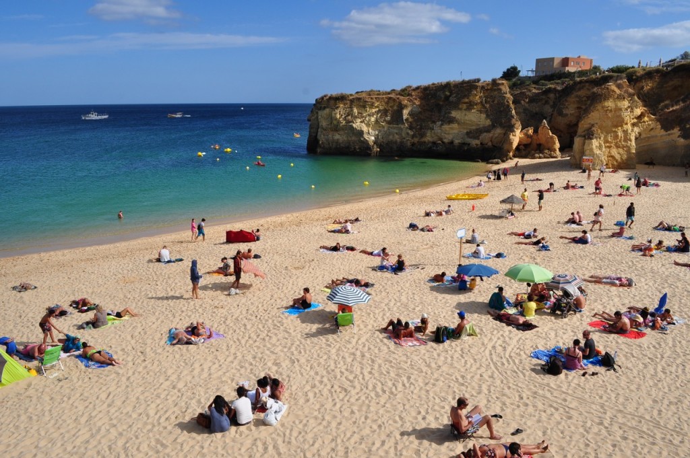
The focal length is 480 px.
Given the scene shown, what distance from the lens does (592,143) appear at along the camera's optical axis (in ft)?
104

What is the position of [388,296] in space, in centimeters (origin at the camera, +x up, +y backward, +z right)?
(-189, -1332, 121)

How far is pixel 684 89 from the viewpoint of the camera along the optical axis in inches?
1419

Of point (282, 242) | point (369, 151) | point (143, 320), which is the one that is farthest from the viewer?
point (369, 151)

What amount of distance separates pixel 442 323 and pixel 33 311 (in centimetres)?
1111

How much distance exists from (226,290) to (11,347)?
551 centimetres

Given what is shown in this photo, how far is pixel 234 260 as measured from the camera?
13969 mm

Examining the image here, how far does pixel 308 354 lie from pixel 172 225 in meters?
17.0

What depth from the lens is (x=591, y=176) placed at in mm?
30547

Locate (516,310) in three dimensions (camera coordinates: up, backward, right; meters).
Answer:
(-2.05, -11.93, 4.29)

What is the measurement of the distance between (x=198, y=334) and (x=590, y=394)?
810cm

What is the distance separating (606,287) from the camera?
43.5 feet

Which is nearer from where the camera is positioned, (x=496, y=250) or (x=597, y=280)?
(x=597, y=280)

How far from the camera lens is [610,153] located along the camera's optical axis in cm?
3209

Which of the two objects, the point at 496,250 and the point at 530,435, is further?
the point at 496,250

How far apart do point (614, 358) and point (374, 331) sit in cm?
497

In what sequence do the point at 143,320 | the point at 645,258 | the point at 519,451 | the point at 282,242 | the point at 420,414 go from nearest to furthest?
1. the point at 519,451
2. the point at 420,414
3. the point at 143,320
4. the point at 645,258
5. the point at 282,242

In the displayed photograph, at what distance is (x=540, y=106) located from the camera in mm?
47281

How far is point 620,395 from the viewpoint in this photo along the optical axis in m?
8.45

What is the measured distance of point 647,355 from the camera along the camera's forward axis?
9.74m

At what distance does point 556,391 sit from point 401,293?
18.0 ft

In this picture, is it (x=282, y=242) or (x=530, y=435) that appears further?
(x=282, y=242)

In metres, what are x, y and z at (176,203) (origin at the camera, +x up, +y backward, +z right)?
(1.55, -29.25, -10.31)
